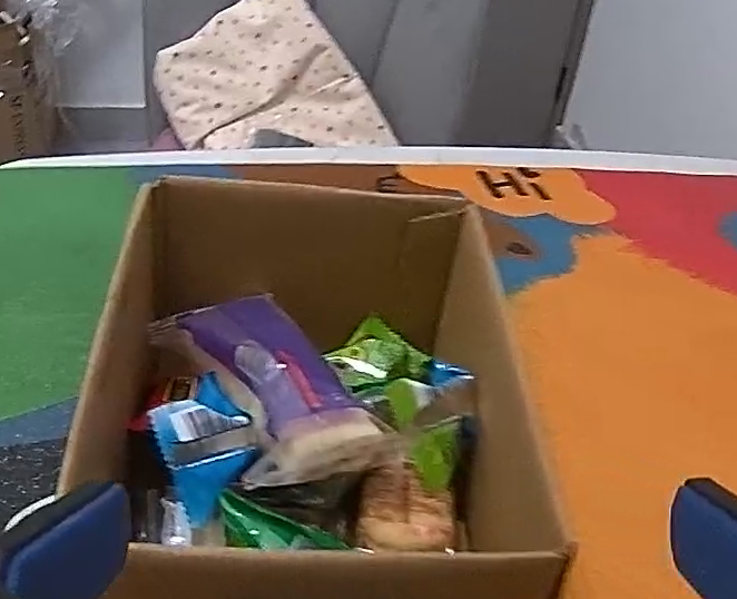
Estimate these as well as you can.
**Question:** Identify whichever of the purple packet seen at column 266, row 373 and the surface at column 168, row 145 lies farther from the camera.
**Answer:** surface at column 168, row 145

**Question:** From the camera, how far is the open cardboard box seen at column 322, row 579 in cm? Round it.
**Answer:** 23

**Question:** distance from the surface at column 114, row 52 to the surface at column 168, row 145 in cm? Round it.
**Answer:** 104

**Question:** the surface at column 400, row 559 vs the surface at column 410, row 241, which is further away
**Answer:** surface at column 410, row 241

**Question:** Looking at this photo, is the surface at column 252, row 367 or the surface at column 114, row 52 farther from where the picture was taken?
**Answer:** surface at column 114, row 52

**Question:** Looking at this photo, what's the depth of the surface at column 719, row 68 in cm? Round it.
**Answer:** 157

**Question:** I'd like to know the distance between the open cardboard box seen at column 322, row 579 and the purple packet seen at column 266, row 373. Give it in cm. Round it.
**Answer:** 10

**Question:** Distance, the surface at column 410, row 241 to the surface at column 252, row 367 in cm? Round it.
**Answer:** 12

